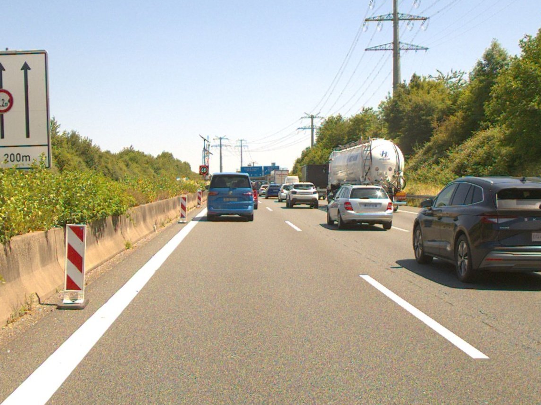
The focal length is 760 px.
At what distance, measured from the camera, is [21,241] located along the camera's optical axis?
9.18 meters

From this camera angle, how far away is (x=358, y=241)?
20.1 m

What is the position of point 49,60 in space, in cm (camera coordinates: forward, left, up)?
(1334, 394, 240)

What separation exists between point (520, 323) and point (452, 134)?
216ft

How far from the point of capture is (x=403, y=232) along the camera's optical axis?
23.8m

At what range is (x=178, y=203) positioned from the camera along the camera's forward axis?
1387 inches

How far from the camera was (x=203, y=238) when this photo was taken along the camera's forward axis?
20.5m

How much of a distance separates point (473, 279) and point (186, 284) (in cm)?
438

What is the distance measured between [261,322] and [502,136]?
42.6m

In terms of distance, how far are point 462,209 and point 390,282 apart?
5.34 feet

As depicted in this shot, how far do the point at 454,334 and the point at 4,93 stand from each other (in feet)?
29.4

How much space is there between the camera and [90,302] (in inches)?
372

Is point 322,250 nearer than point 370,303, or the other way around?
point 370,303

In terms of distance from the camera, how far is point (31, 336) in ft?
24.6

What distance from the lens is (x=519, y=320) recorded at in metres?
8.76

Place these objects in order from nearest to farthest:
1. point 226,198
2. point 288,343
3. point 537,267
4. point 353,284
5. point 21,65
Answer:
point 288,343 < point 537,267 < point 353,284 < point 21,65 < point 226,198

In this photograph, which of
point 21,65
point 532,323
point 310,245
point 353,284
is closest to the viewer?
point 532,323

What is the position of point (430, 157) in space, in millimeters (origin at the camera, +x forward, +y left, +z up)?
(70707, -14729, 4014)

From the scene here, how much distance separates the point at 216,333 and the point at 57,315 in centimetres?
220

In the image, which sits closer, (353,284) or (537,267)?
(537,267)

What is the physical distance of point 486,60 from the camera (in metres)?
68.4

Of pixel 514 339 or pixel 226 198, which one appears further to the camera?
pixel 226 198

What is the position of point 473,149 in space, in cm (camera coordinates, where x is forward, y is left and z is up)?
(5671, -1499, 379)
